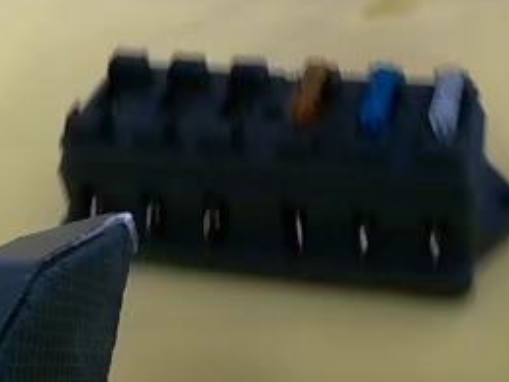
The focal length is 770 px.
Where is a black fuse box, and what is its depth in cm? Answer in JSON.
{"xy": [237, 187], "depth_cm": 16.3}
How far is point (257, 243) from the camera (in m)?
0.17
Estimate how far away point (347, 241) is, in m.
0.16
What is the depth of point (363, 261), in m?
0.16
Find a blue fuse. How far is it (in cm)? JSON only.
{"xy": [386, 81], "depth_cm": 17.2}
